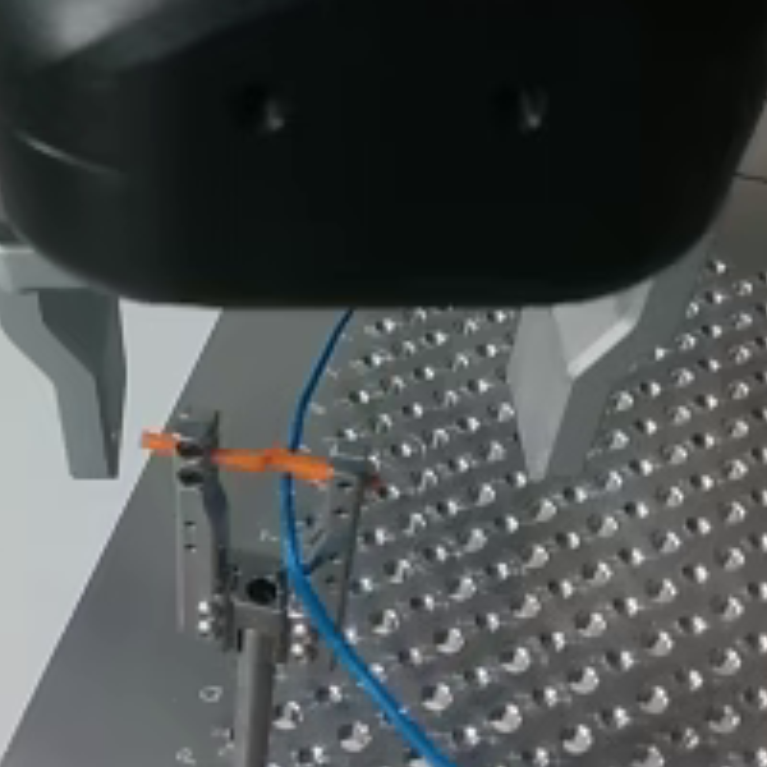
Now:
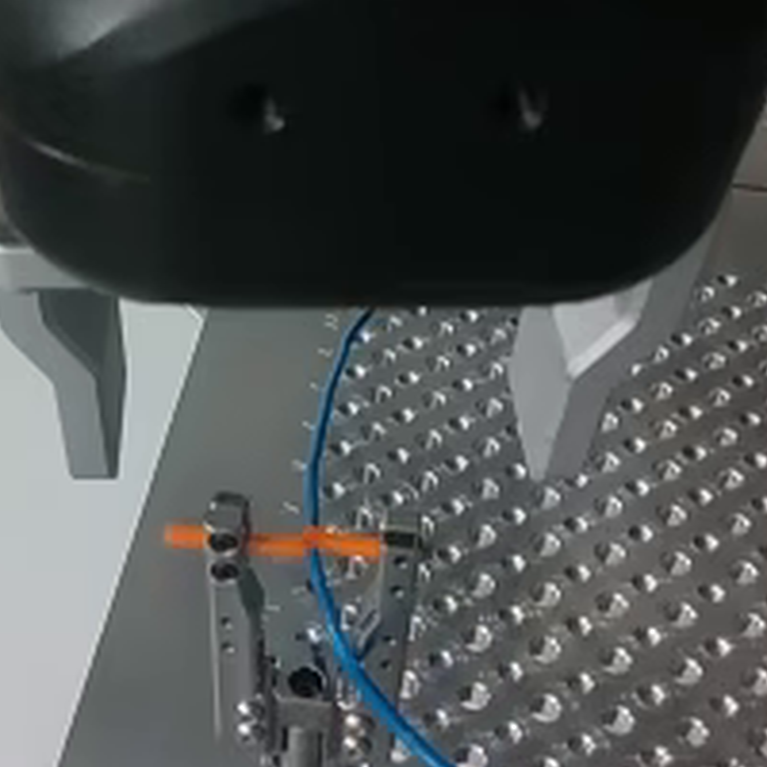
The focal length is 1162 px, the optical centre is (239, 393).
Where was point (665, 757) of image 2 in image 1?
[623, 719]
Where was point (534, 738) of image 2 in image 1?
[501, 685]
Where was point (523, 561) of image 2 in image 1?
[517, 523]
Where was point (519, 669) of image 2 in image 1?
[496, 621]
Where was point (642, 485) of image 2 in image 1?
[646, 465]
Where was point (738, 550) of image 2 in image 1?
[729, 537]
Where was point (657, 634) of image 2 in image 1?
[635, 606]
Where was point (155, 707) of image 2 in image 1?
[149, 612]
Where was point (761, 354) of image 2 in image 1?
out of view
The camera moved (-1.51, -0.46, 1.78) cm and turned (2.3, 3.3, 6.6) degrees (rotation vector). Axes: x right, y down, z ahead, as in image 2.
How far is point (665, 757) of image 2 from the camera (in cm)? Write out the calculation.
Match in image 1: (623, 719)
Lens distortion: small
Corrected for the turn = (623, 719) rotated by (-2.3, -3.3, -6.6) degrees = (591, 721)
Disparity in x = 591 - 665 = -74 px
Pixels from centre = 591 - 239 = 352 px
Depth = (focal length * move right - pixels from centre * move ahead) / disparity = (1162 * (-1.51) - 352 * 1.78) / (-74) = (-1754.62 - 626.56) / (-74) = -2381.18 / (-74) = 32.2 cm
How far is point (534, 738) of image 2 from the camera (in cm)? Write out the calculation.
Match in image 1: (501, 685)
Lens distortion: small
Corrected for the turn = (501, 685) rotated by (-2.3, -3.3, -6.6) degrees = (468, 703)
Disparity in x = 468 - 534 = -66 px
Pixels from centre = 468 - 239 = 229 px
Depth = (focal length * move right - pixels from centre * move ahead) / disparity = (1162 * (-1.51) - 229 * 1.78) / (-66) = (-1754.62 - 407.62) / (-66) = -2162.24 / (-66) = 32.8 cm
